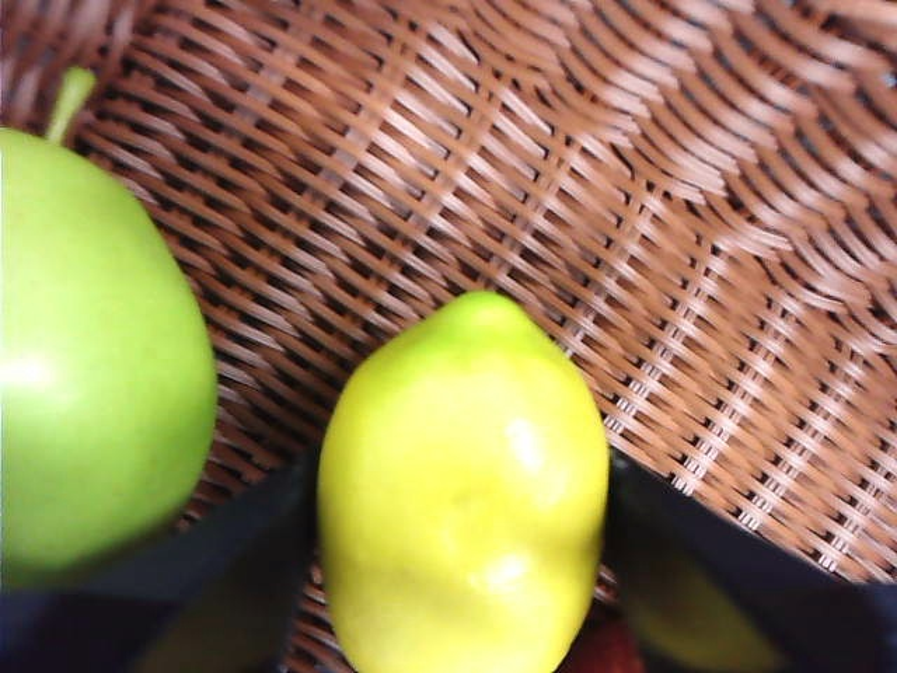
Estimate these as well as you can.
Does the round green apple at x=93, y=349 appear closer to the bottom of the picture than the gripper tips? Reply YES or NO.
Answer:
NO
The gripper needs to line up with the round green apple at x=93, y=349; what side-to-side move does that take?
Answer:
Left 5.5 centimetres
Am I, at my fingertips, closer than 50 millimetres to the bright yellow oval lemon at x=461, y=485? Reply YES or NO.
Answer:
YES
